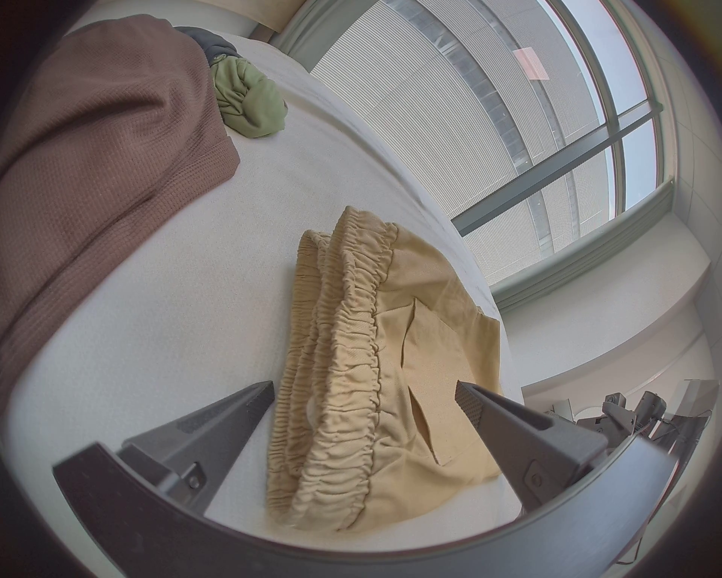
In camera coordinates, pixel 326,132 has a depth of 282 mm.
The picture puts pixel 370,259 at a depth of 102 mm.
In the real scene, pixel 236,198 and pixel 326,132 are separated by 272 mm, point to point.
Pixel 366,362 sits 78 mm from the camera.
